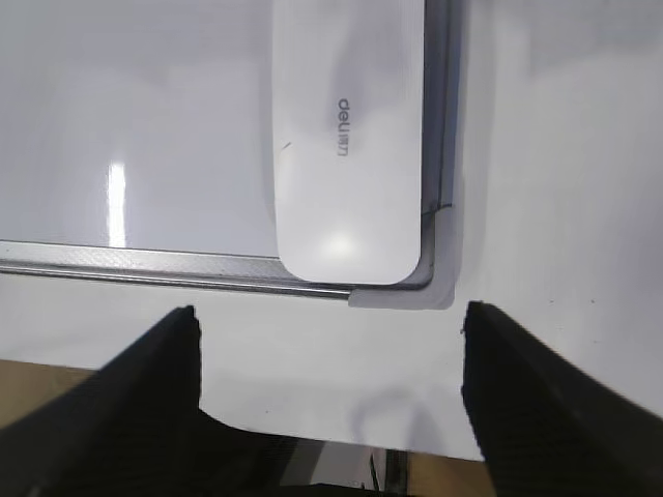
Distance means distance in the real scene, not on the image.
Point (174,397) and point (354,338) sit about 16.8 cm from each other.
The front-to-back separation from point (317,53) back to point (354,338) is 5.4 cm.
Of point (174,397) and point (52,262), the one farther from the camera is point (52,262).
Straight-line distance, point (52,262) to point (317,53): 19.3 cm.
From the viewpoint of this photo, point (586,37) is 23.0 cm away.
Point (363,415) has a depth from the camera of 26.7 cm.
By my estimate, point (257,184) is 26.0 cm from the camera.
